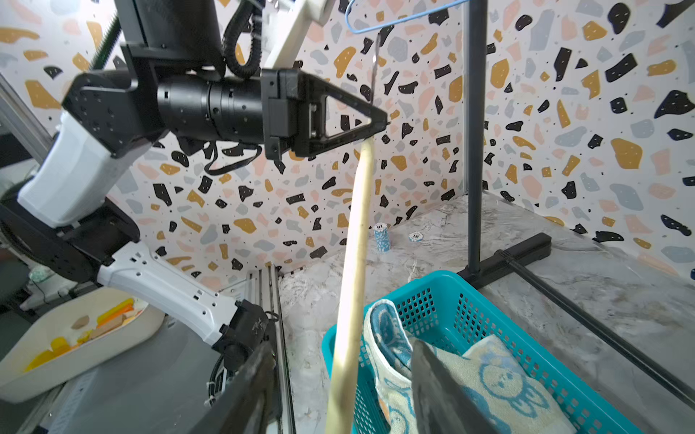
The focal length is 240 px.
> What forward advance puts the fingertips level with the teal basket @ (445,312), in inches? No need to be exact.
11 in
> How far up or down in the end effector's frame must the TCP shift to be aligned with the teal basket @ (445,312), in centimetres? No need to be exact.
27 cm down
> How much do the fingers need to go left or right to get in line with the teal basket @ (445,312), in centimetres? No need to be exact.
19 cm right
